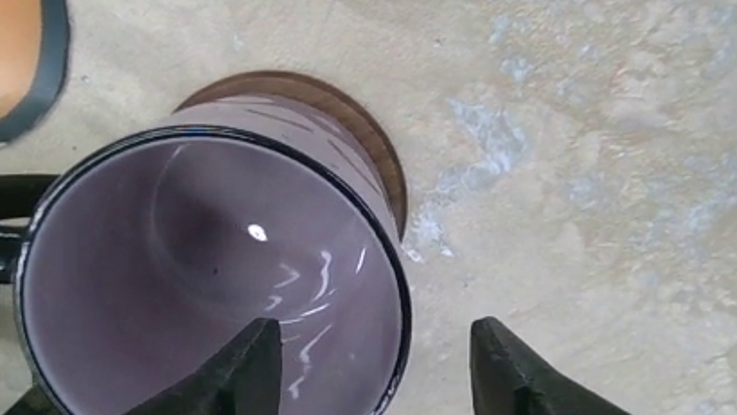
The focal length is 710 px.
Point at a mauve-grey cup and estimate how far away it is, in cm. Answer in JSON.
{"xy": [207, 223], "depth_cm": 24.1}
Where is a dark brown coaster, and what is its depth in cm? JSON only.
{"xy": [310, 92], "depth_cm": 22.6}
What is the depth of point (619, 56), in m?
0.227
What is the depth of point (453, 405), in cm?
27.5
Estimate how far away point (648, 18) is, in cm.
22.2
